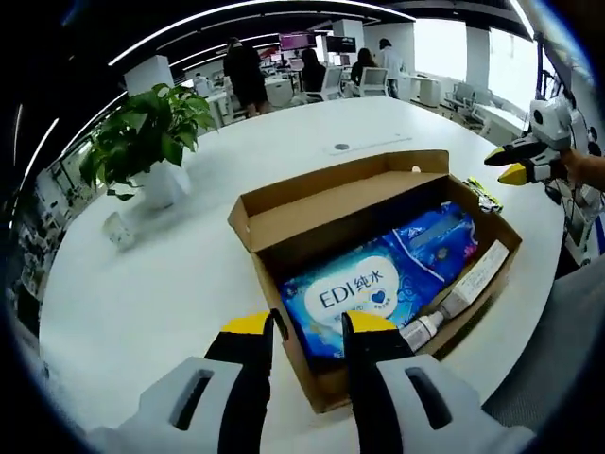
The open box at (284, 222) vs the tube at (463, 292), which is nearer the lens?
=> the tube
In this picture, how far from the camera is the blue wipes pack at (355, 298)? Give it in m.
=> 0.201 metres
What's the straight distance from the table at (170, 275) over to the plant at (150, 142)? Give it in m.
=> 0.268 metres
